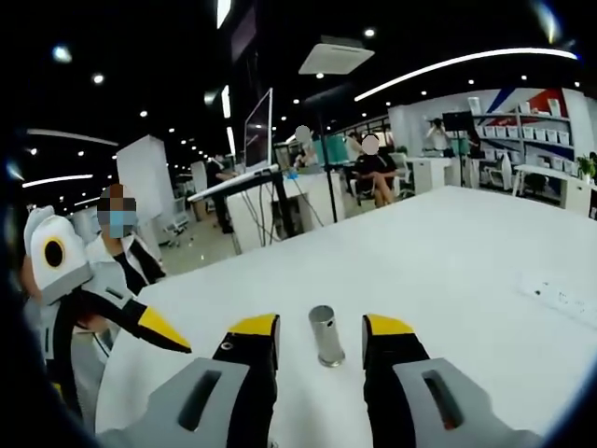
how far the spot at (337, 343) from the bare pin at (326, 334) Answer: roughly 0.02 metres
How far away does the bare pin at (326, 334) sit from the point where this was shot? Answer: roughly 0.13 metres
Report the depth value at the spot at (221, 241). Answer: roughly 2.98 metres
